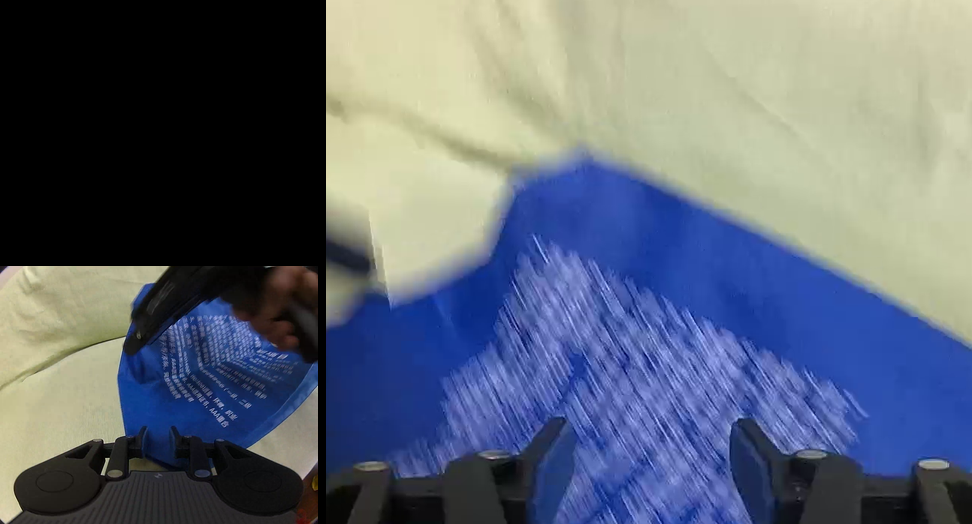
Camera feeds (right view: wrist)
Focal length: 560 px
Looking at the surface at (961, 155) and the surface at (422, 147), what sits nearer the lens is the surface at (961, 155).
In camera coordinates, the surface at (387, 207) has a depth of 23.8 inches.
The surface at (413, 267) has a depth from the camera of 19.4 inches.
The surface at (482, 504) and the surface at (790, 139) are 17.8 inches apart.
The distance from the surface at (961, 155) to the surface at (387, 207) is 23.3 inches.
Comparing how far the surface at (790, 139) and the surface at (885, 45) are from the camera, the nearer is the surface at (885, 45).
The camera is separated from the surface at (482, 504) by 3.0 inches.
